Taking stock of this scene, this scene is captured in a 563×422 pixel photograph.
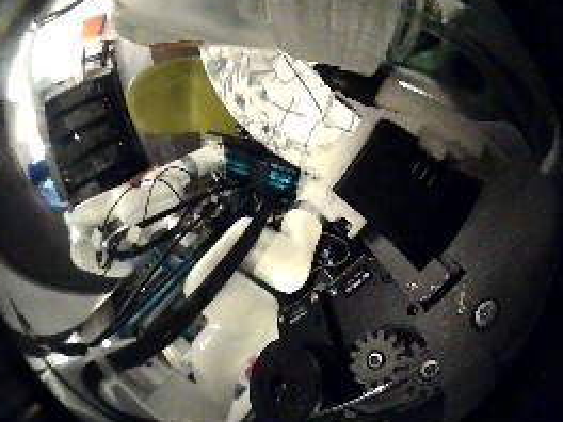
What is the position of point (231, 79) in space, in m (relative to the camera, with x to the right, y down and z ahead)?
(-0.135, -0.359, 0.346)

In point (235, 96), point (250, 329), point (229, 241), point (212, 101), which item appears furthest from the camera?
point (212, 101)

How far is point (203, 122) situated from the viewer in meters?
0.87

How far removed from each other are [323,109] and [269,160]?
12.66 inches

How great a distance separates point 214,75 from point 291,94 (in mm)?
301

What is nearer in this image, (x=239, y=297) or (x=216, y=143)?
(x=239, y=297)

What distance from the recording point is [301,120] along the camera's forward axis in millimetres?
264

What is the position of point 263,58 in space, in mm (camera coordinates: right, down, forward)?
(-29, -276, 216)

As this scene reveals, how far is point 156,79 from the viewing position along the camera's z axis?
527mm

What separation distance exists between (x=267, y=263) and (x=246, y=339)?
12.8cm

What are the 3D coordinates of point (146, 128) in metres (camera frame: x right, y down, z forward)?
(-0.767, -0.447, 0.657)

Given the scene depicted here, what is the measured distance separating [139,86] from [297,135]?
92.6 centimetres

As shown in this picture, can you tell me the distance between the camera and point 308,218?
1.203 feet

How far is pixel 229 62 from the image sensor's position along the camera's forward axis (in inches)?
12.36

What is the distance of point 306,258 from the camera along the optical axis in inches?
11.98

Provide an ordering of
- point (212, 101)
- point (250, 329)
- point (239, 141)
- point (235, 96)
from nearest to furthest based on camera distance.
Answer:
point (250, 329), point (235, 96), point (239, 141), point (212, 101)

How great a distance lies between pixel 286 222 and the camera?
36.8cm

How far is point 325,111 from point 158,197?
1.500 ft

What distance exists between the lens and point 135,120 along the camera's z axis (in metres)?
0.59

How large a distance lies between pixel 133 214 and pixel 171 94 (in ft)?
2.59

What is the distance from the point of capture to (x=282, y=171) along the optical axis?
547 millimetres

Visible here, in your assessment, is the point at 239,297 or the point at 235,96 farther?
the point at 235,96

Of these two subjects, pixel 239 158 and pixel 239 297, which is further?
pixel 239 158
